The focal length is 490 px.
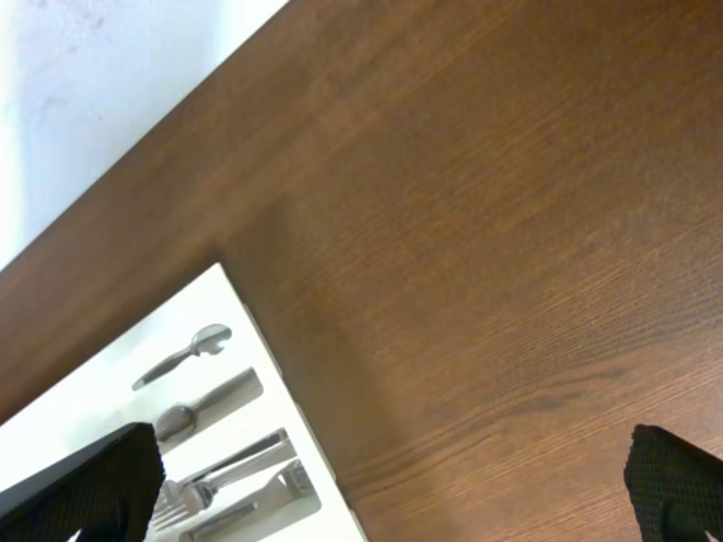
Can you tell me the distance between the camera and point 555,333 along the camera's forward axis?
0.361 m

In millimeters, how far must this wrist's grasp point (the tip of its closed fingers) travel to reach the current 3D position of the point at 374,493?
357

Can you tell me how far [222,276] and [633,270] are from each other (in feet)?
1.053

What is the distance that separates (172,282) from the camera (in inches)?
19.79

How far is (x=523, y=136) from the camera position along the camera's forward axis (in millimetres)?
371

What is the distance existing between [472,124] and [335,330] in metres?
0.208

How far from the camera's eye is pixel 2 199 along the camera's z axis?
501 mm

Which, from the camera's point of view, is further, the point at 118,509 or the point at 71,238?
the point at 71,238

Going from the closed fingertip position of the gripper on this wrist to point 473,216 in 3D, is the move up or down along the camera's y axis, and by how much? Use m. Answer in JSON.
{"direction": "up", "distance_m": 0.078}

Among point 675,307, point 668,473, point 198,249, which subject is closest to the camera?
point 668,473

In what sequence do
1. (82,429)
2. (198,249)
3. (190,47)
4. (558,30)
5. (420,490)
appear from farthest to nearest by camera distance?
(82,429)
(198,249)
(190,47)
(420,490)
(558,30)

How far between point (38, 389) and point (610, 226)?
620mm

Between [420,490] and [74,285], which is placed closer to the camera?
[420,490]

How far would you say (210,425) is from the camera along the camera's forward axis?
1.571ft

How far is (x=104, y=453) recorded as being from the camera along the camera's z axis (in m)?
0.081

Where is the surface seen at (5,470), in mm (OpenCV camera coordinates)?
(-377, 212, 538)

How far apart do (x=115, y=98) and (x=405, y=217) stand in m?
0.290

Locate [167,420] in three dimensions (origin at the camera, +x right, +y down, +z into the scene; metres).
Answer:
(-0.193, 0.150, 0.499)

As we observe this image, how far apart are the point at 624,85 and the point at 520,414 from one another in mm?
258

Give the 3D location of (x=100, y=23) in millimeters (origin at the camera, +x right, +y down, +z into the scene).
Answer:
(-200, -190, 383)

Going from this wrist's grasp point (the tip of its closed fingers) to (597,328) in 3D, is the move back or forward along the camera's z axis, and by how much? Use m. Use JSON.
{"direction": "forward", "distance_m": 0.255}

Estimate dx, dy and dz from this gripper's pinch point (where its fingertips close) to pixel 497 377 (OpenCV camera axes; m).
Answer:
(0.102, 0.049, 0.282)

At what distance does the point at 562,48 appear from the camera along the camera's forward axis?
1.183 ft

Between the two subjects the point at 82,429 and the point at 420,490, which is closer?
the point at 420,490

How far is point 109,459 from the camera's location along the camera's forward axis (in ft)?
0.267

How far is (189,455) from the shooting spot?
0.488 meters

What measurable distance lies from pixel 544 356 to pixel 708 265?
0.422ft
